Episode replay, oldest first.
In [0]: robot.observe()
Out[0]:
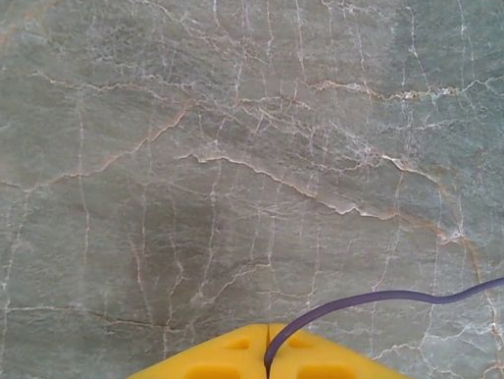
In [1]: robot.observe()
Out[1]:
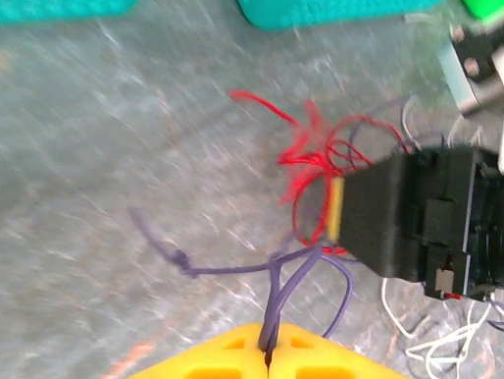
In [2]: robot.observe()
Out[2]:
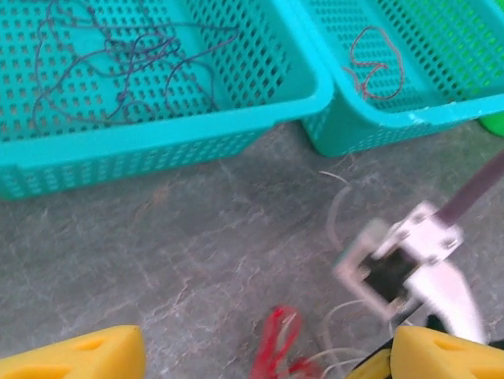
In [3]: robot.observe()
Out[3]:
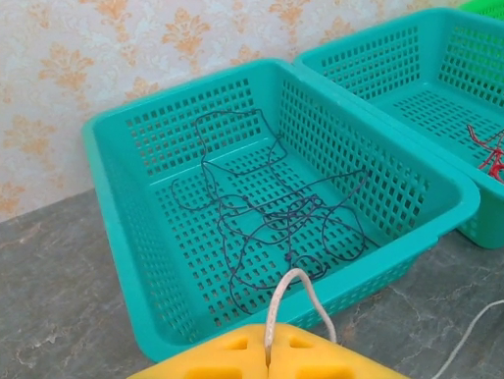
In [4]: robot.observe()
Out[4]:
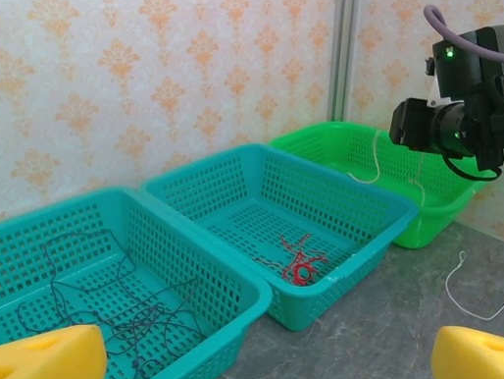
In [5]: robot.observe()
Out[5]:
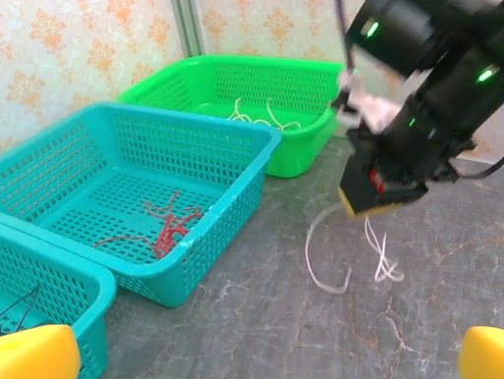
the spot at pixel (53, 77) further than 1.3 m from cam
no

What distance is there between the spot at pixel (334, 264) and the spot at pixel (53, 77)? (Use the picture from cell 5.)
It comes to 0.496 m.

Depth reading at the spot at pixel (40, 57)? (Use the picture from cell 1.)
The depth is 0.217 m.

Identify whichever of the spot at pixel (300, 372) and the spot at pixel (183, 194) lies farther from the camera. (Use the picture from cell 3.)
The spot at pixel (183, 194) is further.

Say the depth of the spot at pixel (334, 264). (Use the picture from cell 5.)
Close to 0.436 m.

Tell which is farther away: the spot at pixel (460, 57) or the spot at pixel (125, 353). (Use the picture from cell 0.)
The spot at pixel (460, 57) is further.

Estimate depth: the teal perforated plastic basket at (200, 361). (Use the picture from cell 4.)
Roughly 0.315 m from the viewpoint.

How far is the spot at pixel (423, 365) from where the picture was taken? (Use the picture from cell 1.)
Its depth is about 0.241 m.

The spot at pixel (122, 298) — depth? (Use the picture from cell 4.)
Close to 0.520 m.

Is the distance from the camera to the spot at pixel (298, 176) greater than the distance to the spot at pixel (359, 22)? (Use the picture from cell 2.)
no

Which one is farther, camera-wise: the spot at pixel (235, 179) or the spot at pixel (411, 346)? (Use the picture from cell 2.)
Farther: the spot at pixel (235, 179)

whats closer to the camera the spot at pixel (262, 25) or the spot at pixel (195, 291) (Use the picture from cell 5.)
Closer: the spot at pixel (195, 291)

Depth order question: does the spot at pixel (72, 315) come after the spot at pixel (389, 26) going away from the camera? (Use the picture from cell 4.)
no

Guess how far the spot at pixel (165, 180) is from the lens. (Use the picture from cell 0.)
The depth is 0.119 m.

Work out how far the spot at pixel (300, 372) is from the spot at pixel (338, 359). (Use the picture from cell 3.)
I get 0.008 m.

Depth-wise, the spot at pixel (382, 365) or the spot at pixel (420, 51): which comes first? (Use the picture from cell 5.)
Closer: the spot at pixel (420, 51)

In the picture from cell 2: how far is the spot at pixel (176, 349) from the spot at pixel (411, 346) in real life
Best guess: 0.208 m.

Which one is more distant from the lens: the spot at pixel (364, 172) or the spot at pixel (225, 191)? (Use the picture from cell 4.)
That would be the spot at pixel (364, 172).

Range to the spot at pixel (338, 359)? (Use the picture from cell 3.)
Somewhere near 0.072 m.

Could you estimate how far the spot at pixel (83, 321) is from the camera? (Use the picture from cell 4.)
Looks like 0.486 m.

